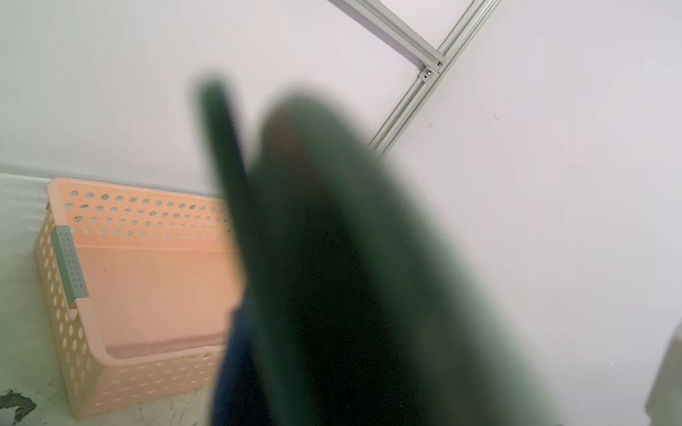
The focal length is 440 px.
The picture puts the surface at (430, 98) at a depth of 88.7 centimeters.
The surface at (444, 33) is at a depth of 82.2 centimeters.
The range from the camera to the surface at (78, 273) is 40.8 centimeters.
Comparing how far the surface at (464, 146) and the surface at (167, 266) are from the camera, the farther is the surface at (464, 146).
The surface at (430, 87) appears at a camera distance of 87.3 centimeters.
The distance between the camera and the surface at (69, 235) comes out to 42.8 centimeters.
